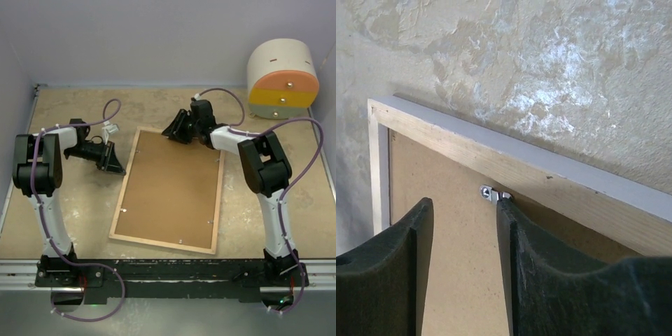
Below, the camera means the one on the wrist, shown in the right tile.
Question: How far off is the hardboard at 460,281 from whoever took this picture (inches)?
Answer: 7.8

